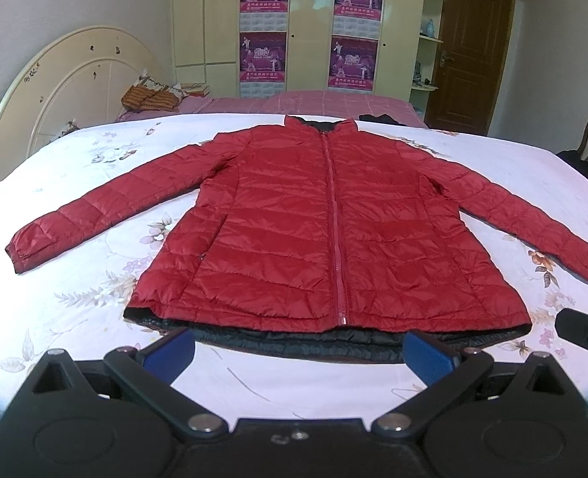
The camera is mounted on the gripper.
> Please give distance of pixel (508, 107) from the pink checked blanket @ (330, 101). (Unit: metres) Answer in JSON.
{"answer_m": 2.07}
> When you look at this picture and think about how far things are from the camera, which would you say is nearer, the brown wooden door or pixel (427, 276)? Answer in JSON.
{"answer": "pixel (427, 276)"}
> How much distance separates the camera from pixel (422, 104) in metres? Answer in JSON.
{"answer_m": 2.75}
> how far away is the red quilted puffer jacket @ (330, 230) from pixel (380, 366)
(Unit: metres) Answer in JSON.
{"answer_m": 0.20}
> how far away is pixel (378, 40) from pixel (375, 111)
(Unit: metres) Answer in JSON.
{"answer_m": 0.88}
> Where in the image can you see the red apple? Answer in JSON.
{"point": null}
> how far pixel (84, 87) from the white floral bedsheet @ (93, 290)
(Unit: metres) Answer in JSON.
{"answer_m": 1.47}
